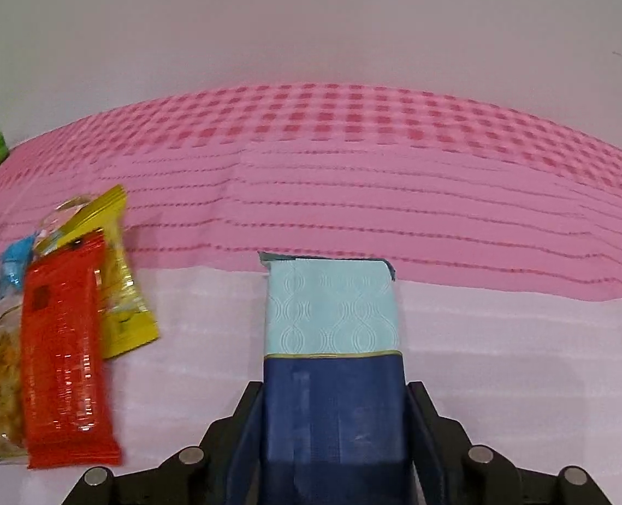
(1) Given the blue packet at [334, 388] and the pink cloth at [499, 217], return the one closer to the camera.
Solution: The blue packet.
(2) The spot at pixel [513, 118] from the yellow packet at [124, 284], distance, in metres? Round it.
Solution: 0.37m.
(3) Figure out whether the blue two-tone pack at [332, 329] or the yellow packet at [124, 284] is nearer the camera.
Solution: The blue two-tone pack.
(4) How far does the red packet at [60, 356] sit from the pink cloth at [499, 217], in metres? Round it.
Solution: 0.24m.
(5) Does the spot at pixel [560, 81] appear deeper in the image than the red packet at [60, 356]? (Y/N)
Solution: Y.
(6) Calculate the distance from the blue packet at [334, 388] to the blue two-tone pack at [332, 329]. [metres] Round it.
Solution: 0.02m.
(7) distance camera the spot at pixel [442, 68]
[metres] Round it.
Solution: 0.31m.
